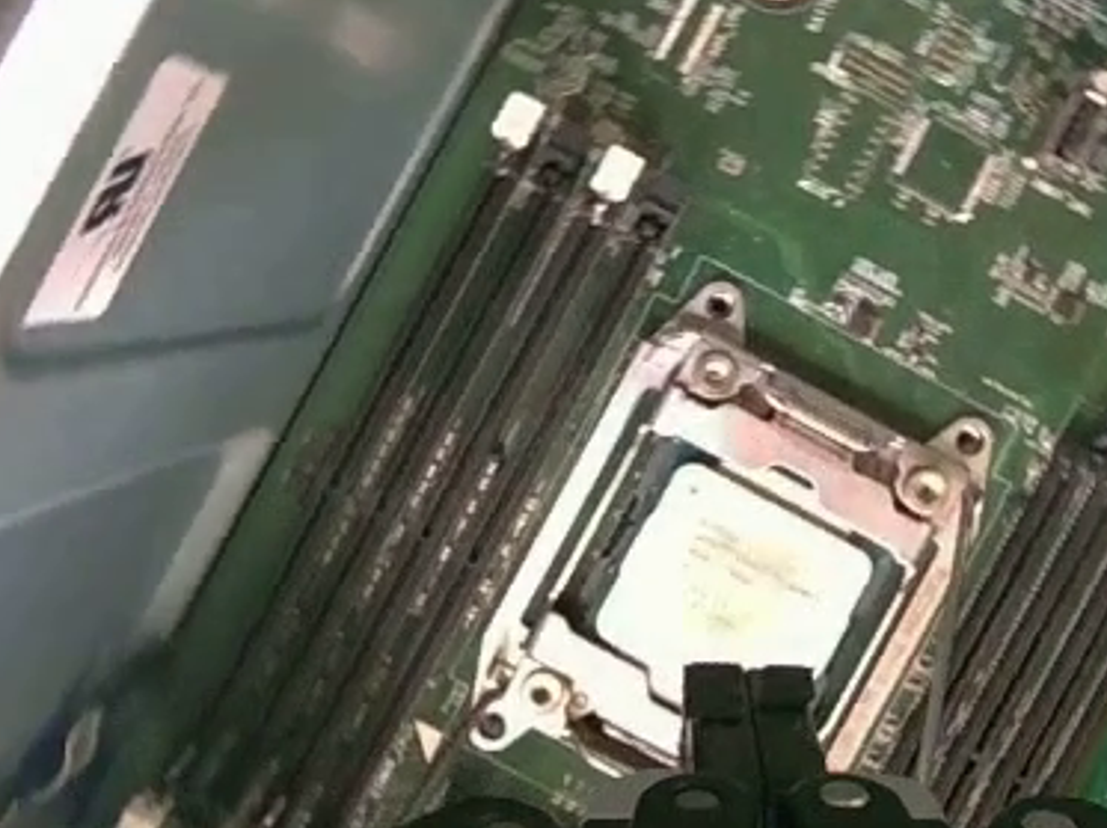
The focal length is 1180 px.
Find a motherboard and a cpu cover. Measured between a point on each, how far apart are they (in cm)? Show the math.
Motherboard: pixel (980, 135), depth ≈ 23.3 cm
Cpu cover: pixel (817, 416), depth ≈ 22.5 cm
Gap across the image ≈ 6.4 cm
Depth gap = 23.3 − 22.5 = 0.8 cm
Total distance = √(gap across the image² + depth gap²) = √(6.4² + 0.8²) = 6.4 cm
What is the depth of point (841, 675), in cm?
22.8
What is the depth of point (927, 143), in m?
0.23
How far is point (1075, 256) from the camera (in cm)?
23.3
